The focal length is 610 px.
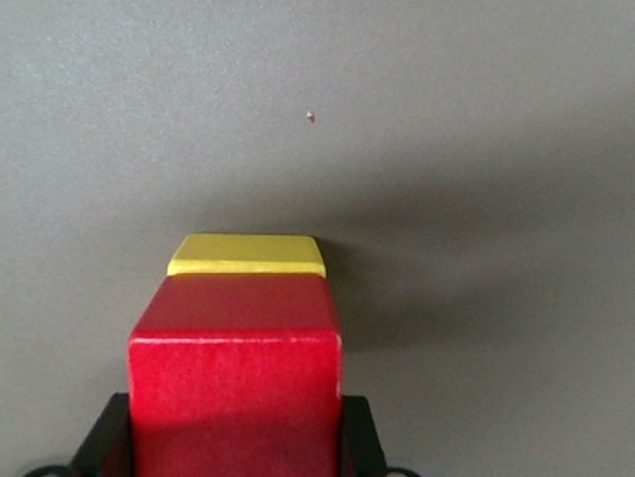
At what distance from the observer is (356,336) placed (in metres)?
0.24

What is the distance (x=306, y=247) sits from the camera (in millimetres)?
212

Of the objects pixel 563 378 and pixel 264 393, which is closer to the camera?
pixel 264 393

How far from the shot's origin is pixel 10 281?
8.83 inches

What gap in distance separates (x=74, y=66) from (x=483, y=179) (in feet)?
0.52

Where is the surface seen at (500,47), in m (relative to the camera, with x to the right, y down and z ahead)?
(0.067, -0.070, 0.224)

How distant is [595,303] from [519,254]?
37mm

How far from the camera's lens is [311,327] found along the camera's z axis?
14.2 cm

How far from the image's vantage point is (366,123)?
225 mm

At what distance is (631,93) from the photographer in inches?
9.12

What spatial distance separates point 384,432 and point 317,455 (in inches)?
4.44

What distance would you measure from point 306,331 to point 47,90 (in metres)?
0.14

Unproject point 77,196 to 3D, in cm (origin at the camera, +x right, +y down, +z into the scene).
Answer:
(-8.9, -1.5, 22.0)

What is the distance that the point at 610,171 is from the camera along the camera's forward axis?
237 mm

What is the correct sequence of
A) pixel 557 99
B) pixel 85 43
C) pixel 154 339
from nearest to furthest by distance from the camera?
pixel 154 339 < pixel 85 43 < pixel 557 99

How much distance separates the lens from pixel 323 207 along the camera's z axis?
23.0 cm

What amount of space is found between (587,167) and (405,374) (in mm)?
106

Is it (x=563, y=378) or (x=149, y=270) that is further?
(x=563, y=378)

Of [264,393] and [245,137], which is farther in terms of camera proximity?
[245,137]

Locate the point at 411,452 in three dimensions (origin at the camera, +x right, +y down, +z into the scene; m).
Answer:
(0.037, 0.086, 0.253)

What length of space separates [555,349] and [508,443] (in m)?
0.04

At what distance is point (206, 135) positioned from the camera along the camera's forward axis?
0.22 m

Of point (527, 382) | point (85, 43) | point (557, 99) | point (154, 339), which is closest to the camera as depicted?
point (154, 339)
